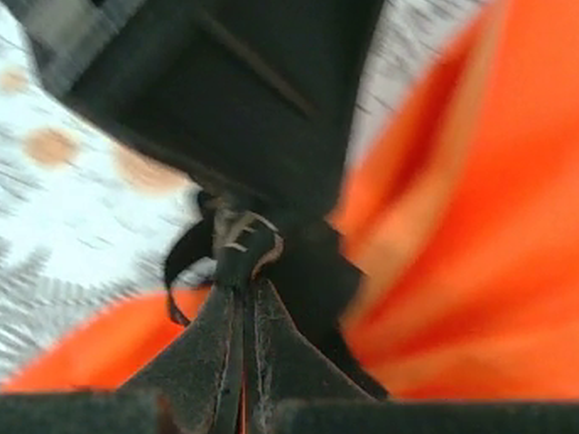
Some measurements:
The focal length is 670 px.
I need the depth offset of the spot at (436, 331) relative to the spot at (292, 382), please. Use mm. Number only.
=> 172
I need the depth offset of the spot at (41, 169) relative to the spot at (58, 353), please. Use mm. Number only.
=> 84
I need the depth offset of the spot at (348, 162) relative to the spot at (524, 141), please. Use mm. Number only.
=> -139
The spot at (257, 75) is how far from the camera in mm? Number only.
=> 118
